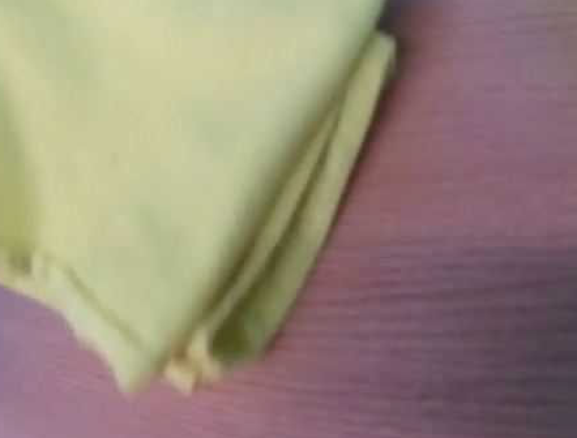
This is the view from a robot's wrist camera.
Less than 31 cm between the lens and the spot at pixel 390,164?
Yes
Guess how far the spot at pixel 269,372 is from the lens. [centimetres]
19.2 cm
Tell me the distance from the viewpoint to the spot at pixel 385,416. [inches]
6.3 in
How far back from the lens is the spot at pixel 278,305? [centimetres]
19.6 cm
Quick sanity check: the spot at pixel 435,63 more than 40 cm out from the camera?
No
